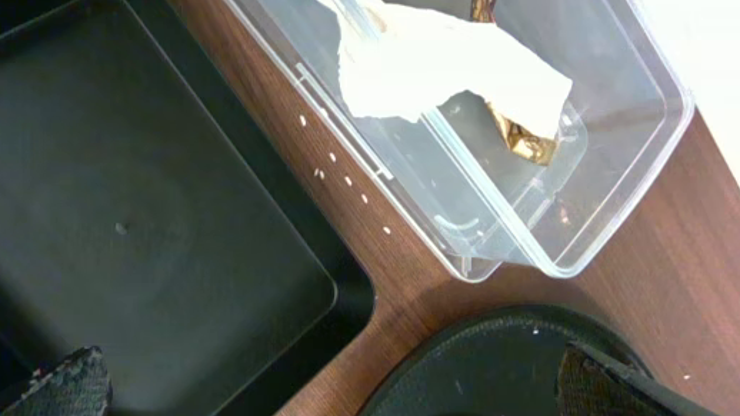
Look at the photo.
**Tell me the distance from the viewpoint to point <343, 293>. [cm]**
Approx. 32 centimeters

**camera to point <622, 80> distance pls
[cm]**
Approx. 37 centimeters

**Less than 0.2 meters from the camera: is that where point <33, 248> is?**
No

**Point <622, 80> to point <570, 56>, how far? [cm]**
Approx. 4 centimeters

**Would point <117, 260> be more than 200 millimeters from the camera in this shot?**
Yes

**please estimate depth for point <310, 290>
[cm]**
Approx. 31 centimeters

